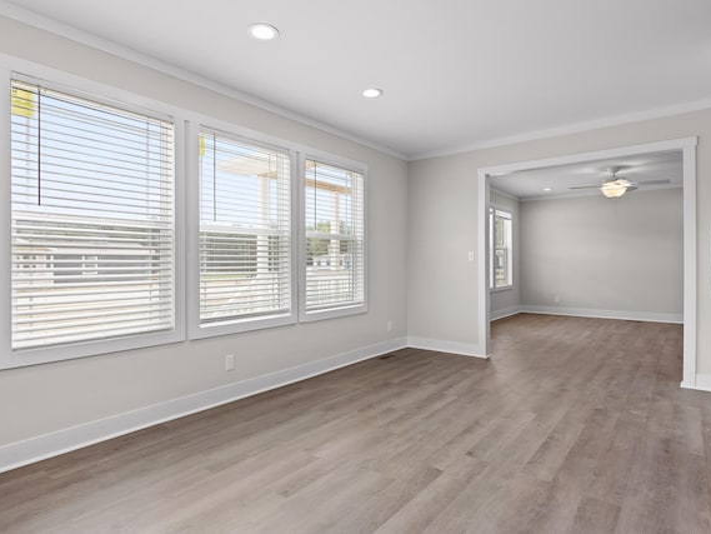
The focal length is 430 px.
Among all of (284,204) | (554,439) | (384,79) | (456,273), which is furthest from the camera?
(456,273)

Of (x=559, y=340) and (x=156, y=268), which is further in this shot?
(x=559, y=340)

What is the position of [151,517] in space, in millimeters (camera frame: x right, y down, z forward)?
(-917, 1126, 1931)

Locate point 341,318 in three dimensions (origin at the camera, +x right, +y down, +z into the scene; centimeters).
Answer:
(-15, 56, 470)

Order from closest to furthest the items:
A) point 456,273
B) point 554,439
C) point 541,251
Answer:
point 554,439 < point 456,273 < point 541,251

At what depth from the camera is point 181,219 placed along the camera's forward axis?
3.17 meters

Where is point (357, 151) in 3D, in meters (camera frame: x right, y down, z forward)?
(0.03, -1.33, 4.95)

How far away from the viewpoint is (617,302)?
836cm

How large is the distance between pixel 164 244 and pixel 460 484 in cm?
249

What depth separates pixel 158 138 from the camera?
10.1 ft

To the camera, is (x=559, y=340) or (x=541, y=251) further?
(x=541, y=251)

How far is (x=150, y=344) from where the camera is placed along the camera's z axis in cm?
299

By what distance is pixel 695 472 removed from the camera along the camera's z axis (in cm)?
233

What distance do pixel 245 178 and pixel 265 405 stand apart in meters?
1.89

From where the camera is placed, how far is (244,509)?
1.99m

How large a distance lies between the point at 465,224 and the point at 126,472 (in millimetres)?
4268

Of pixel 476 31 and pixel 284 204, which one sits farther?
pixel 284 204

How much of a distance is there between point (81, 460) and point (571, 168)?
668 centimetres

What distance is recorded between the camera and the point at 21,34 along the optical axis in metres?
2.45

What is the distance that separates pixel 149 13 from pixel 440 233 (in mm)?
3931

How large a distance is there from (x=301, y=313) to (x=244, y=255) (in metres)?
0.88

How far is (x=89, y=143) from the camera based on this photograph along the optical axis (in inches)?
107

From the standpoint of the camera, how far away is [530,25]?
8.50 feet
